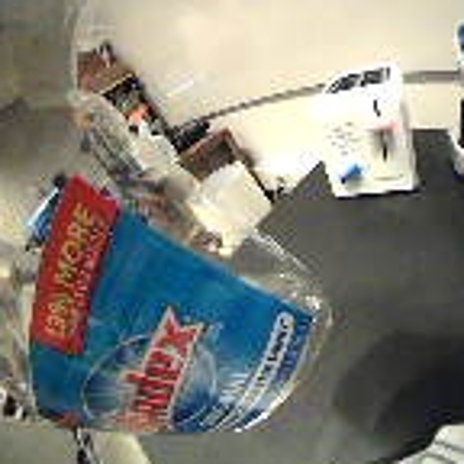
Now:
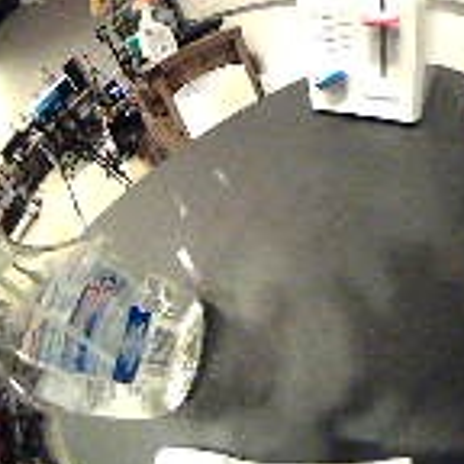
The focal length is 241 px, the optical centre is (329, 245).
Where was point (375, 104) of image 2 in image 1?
[383, 183]
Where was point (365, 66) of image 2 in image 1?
[371, 157]
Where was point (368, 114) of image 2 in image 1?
[379, 191]
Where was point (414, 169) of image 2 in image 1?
[426, 223]
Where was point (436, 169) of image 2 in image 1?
[441, 218]
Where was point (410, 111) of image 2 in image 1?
[410, 181]
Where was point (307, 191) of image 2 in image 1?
[360, 260]
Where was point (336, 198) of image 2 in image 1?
[383, 259]
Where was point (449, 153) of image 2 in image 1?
[445, 203]
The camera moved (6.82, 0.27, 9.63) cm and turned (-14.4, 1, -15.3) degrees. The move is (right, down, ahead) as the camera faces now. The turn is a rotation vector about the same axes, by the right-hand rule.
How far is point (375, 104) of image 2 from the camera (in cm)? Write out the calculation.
In image 1: (383, 183)
Lens distortion: too large to triangulate
Depth by eye ≈ 29.3 cm
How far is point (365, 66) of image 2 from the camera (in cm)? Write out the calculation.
In image 1: (371, 157)
Lens distortion: too large to triangulate
Depth by eye ≈ 25.3 cm
